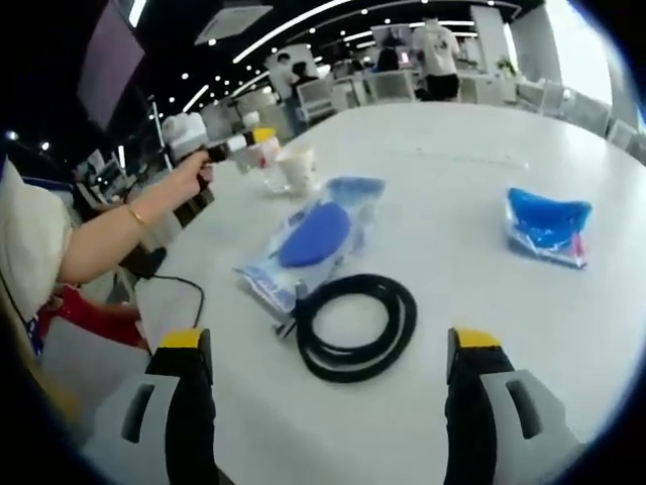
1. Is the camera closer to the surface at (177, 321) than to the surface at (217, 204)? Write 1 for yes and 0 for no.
1
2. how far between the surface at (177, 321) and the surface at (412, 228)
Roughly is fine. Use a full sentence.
In the real scene, the surface at (177, 321) and the surface at (412, 228) are separated by 36 cm, point to point.
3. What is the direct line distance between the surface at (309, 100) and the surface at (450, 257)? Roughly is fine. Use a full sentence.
The estimated distance from the surface at (450, 257) to the surface at (309, 100) is 290 cm.
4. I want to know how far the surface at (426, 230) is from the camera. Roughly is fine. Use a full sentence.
The distance from the camera to the surface at (426, 230) comes out to 23 cm.
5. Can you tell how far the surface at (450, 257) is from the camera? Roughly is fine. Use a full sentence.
The surface at (450, 257) appears at a camera distance of 20 cm.
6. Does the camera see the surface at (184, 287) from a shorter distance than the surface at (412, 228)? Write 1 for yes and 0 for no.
0
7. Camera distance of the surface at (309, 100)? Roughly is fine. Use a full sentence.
From where the picture was taken, the surface at (309, 100) is about 241 cm away.
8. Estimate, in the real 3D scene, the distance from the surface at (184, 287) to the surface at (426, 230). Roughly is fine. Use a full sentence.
The surface at (426, 230) lies at a distance from the surface at (184, 287) of about 39 cm.
